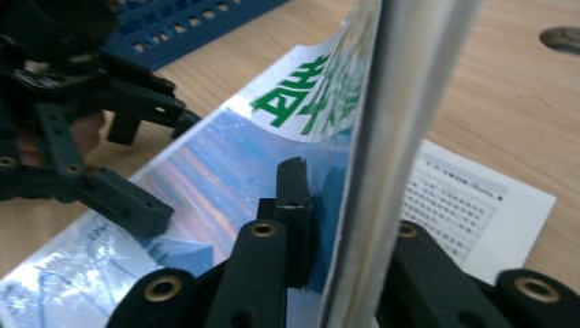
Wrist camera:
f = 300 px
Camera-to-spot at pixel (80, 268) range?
~166 millimeters

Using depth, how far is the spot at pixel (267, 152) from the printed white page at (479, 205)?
~125 millimeters

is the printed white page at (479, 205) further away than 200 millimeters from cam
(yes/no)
No

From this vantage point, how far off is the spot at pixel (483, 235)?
~136 millimeters

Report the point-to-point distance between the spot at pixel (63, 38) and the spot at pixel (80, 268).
~123 millimeters

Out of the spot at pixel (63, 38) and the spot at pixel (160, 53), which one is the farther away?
The spot at pixel (160, 53)

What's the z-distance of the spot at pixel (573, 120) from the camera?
~206 millimeters

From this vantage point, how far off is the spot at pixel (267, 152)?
~200 millimeters

